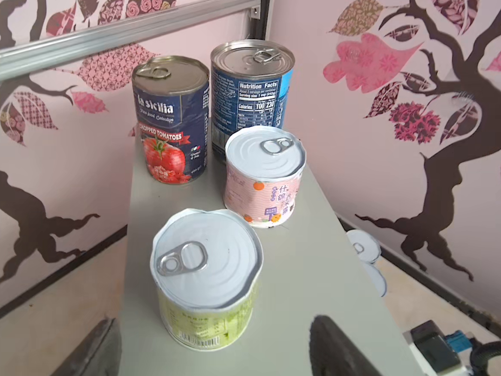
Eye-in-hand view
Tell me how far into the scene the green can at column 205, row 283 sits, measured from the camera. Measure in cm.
17.8cm
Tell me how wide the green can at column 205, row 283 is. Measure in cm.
6.4cm
